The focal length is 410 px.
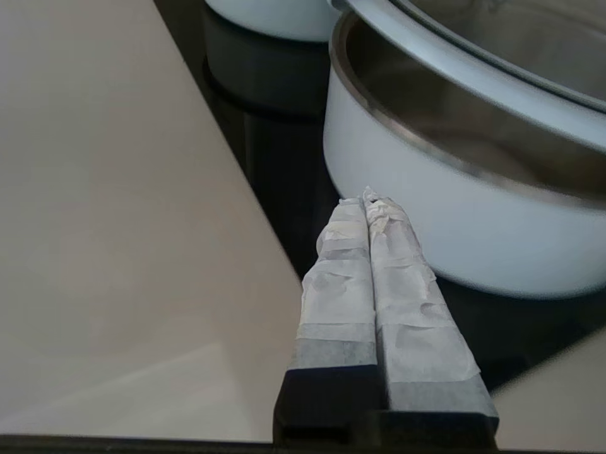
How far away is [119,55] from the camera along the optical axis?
50.0 centimetres

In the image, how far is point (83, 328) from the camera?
10.40 inches

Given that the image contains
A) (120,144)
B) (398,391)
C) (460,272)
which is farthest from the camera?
(120,144)

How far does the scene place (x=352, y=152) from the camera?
303 millimetres

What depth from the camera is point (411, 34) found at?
268 millimetres

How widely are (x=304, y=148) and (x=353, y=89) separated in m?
0.130

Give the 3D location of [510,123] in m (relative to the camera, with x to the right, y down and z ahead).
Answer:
(0.212, -0.106, 0.399)

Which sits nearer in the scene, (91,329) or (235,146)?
(91,329)

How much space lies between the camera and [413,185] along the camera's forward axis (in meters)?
0.259

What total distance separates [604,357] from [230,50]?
50.7cm

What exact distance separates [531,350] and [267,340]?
181 millimetres

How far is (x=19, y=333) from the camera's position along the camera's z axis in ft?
0.858

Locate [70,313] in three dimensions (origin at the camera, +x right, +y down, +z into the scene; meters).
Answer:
(-0.148, 0.056, 0.270)

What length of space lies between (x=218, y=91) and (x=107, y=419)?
346mm

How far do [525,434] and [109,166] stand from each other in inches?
14.78

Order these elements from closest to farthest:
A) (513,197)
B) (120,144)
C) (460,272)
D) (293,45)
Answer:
(513,197), (460,272), (120,144), (293,45)

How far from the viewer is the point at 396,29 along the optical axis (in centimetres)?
27.4

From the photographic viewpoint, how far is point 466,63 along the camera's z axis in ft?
0.827

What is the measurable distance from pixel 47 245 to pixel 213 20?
0.409m

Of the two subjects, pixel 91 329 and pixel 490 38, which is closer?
pixel 91 329

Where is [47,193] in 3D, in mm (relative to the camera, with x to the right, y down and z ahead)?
(-205, -27, 342)

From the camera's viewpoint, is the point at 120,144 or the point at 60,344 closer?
the point at 60,344

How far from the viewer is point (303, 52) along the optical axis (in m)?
0.527
